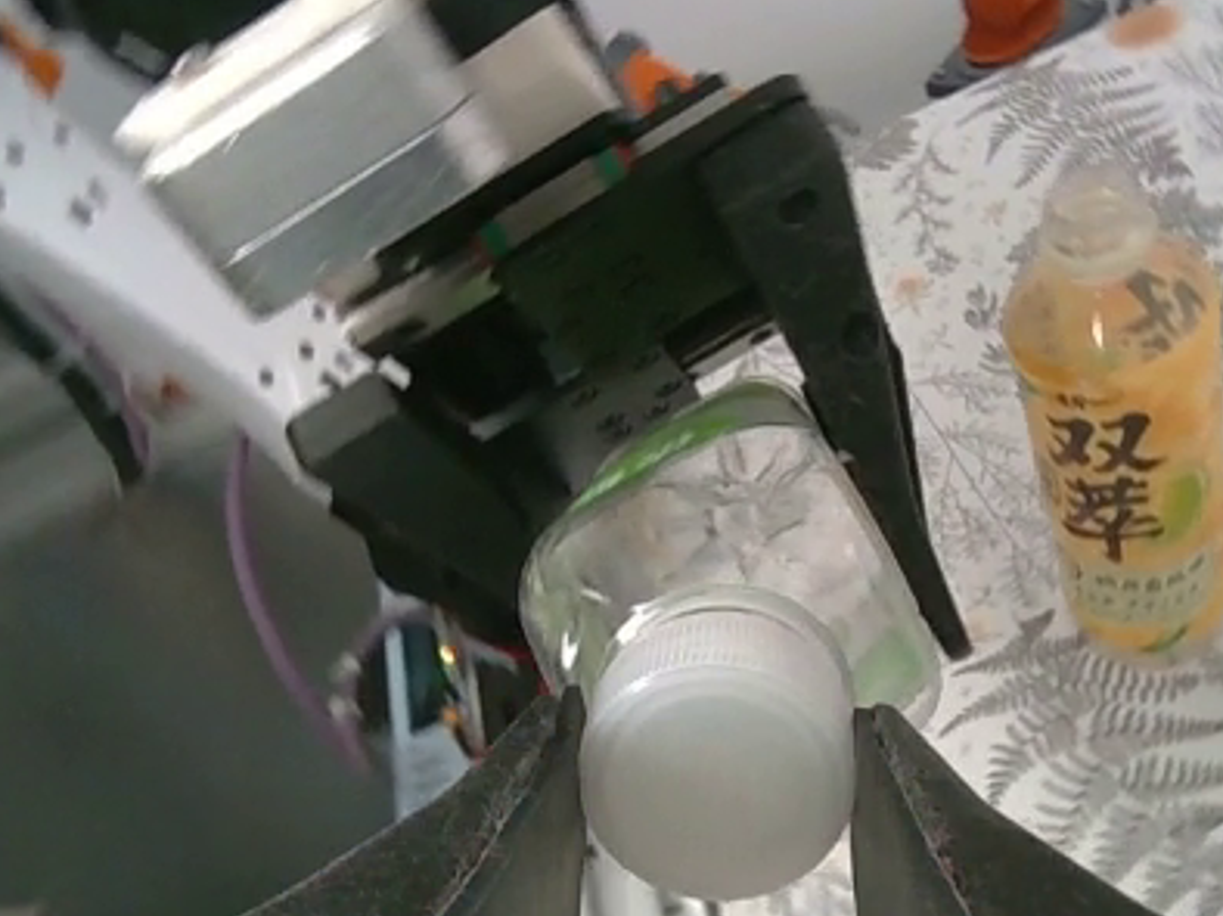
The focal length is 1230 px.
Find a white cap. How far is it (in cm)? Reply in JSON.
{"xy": [718, 734], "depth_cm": 13.3}
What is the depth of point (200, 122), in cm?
15.1
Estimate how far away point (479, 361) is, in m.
0.240
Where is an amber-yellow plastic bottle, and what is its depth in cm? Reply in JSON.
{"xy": [1112, 308], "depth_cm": 34.0}
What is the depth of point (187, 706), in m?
0.648
